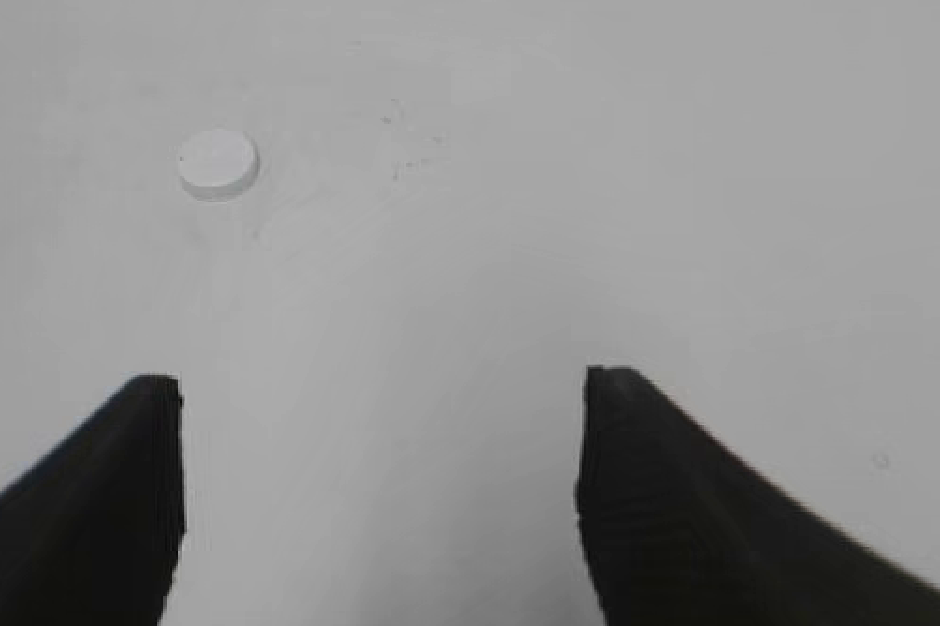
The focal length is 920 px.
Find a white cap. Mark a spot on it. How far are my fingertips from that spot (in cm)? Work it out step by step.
Where the fingertips would meet: pixel (386, 440), depth ≈ 12.1 cm
White cap: pixel (218, 160), depth ≈ 46.2 cm
Ahead = object depth - fingertip depth = 46.2 - 12.1 = 34.1 cm
Right of the fingertips ≈ -8.8 cm
Down from the fingertips ≈ -6.9 cm
Total distance = sqrt(ahead^2 + right^2 + down^2) = sqrt(34.1^2 + (-8.8)^2 + (-6.9)^2) = 35.9 cm
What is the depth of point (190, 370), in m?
0.398
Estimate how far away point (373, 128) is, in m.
0.481
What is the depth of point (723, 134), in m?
0.477
